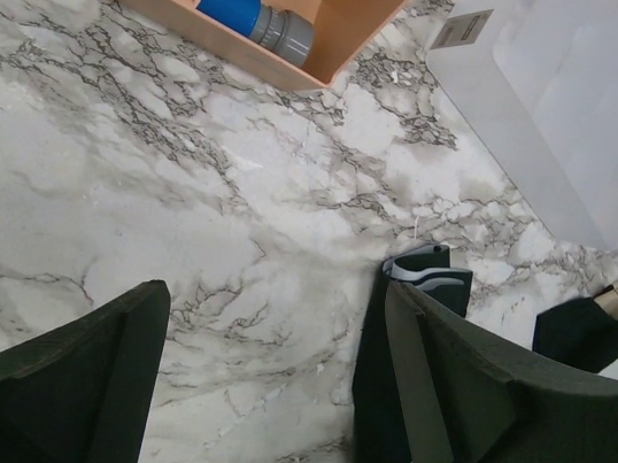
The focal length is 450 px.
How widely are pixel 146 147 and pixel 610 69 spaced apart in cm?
45.1

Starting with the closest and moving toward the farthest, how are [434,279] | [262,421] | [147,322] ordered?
[147,322]
[262,421]
[434,279]

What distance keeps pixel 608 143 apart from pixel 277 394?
1.348 ft

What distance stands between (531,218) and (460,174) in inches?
5.07

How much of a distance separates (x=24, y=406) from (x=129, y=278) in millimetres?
189

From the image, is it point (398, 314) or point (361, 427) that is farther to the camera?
point (361, 427)

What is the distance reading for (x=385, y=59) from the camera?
0.32 meters

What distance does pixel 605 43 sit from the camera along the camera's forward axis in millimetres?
436

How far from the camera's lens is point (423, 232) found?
37.7 centimetres

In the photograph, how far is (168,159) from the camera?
0.25 metres

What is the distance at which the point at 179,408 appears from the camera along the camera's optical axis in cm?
28.3

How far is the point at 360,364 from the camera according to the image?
14.27 inches

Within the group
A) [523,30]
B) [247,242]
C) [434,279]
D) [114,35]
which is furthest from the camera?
[523,30]

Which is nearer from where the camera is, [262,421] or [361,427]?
[262,421]

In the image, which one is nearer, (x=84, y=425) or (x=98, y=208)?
(x=84, y=425)

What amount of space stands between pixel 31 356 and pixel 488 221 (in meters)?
0.41

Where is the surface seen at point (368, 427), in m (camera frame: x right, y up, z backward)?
(0.049, -0.161, -0.369)

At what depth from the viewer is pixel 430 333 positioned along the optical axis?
10.3 cm

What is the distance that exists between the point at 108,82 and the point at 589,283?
0.59 meters

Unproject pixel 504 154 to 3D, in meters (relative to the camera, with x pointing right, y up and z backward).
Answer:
(0.170, 0.067, -0.394)

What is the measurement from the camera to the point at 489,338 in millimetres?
95

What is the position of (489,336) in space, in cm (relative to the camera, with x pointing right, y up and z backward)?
(3.9, -2.2, -9.6)

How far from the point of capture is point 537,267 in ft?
1.61
